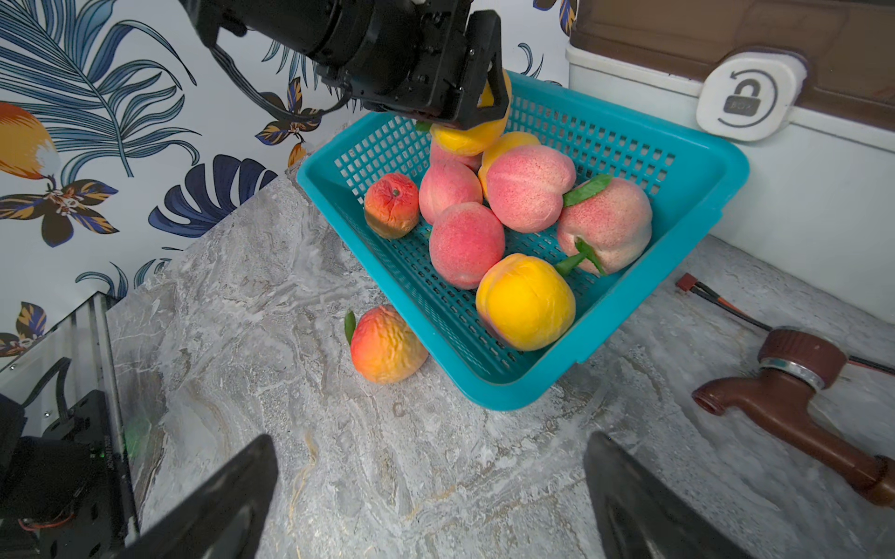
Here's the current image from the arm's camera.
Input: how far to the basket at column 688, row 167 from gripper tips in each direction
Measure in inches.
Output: 8.0 to the right, then 1.8 up, then 7.8 forward
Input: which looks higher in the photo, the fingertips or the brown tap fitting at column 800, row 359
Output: the brown tap fitting at column 800, row 359
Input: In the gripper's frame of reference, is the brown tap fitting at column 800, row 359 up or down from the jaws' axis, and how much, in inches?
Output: 2.2 down
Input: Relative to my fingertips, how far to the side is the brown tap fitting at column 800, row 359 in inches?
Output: 9.7 to the right
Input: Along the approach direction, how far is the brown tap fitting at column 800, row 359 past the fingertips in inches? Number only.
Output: 4.1
